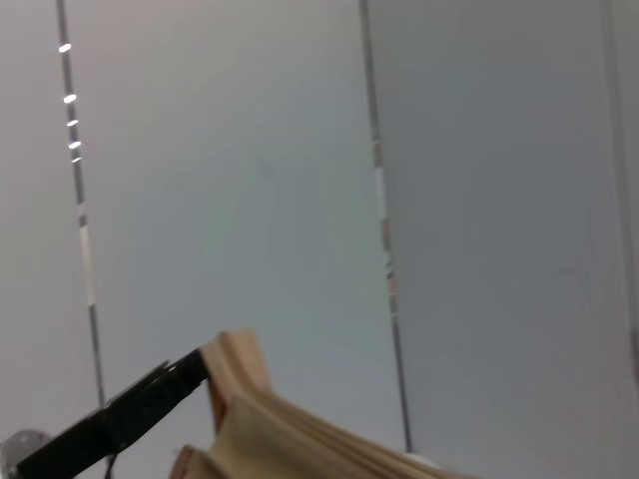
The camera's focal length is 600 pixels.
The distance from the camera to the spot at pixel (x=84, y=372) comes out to 72.8 centimeters.
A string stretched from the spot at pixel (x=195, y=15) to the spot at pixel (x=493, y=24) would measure 35.6 centimeters.
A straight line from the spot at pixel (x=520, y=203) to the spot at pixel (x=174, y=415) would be 48.9 centimeters long.
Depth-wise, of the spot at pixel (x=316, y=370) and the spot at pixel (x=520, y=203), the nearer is the spot at pixel (x=520, y=203).
